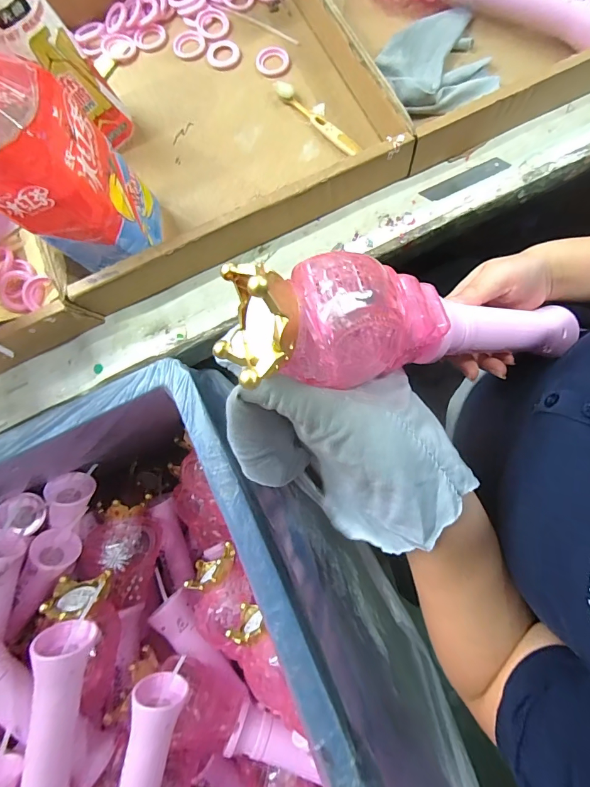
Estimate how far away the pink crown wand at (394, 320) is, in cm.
27.5
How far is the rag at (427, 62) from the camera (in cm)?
41.9
